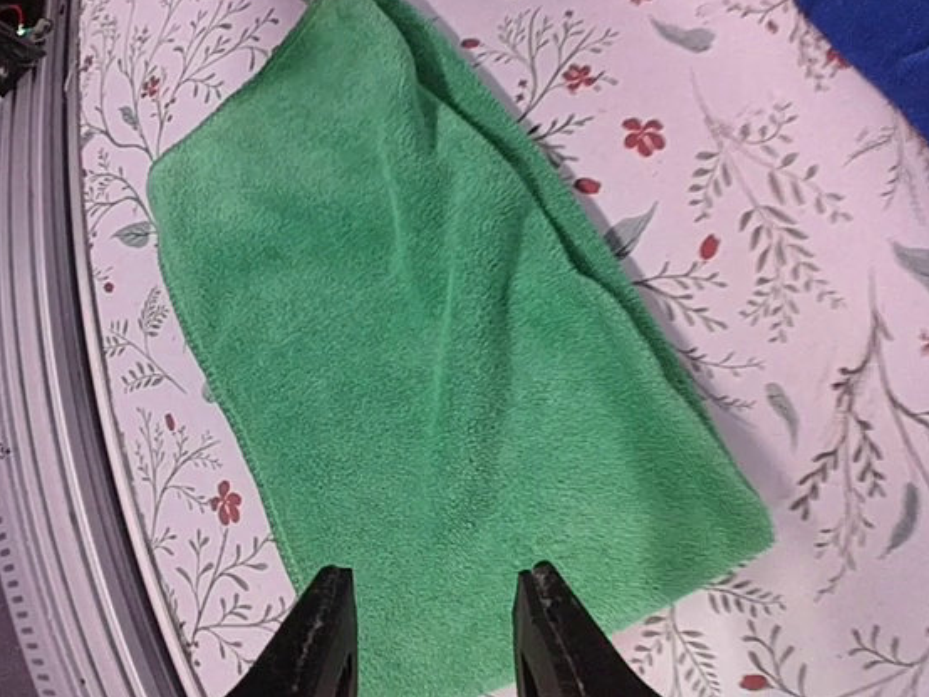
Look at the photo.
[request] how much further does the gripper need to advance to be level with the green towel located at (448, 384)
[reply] The green towel located at (448, 384) is 0.096 m ahead.
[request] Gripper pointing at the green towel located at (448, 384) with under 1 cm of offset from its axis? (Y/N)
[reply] N
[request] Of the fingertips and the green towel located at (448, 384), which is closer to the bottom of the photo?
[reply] The fingertips are nearer the bottom of the photo than the green towel located at (448, 384).
